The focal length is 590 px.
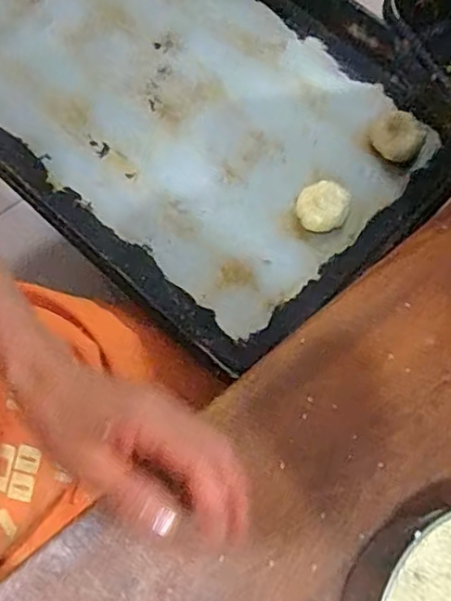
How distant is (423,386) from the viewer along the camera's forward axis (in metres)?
0.377

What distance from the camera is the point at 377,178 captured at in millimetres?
620

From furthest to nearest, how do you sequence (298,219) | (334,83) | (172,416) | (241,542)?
(334,83)
(298,219)
(241,542)
(172,416)

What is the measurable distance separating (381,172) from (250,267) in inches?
6.99

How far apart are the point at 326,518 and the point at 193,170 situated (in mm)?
394

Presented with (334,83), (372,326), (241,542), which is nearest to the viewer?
(241,542)

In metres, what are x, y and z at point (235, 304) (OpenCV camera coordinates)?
(0.009, 0.004, 0.570)

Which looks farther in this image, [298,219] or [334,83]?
[334,83]

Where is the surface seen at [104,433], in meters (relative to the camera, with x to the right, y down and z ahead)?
(-0.060, 0.065, 0.289)

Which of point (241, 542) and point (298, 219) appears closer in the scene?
point (241, 542)

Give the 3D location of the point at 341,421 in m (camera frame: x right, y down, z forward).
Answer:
(0.071, 0.075, 0.368)

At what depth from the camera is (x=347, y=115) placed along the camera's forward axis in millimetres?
649

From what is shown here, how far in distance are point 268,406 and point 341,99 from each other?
0.420m

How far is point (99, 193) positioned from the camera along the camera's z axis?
23.82 inches

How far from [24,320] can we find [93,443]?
0.281ft

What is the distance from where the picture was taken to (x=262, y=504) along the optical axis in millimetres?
351

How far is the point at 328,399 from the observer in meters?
0.372

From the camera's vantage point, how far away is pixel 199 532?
1.119 ft

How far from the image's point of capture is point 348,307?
394 millimetres

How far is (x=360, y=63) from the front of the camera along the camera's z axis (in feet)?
2.193

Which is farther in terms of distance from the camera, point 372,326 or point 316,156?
point 316,156

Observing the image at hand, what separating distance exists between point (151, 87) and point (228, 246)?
0.693ft

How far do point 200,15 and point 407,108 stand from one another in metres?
0.266
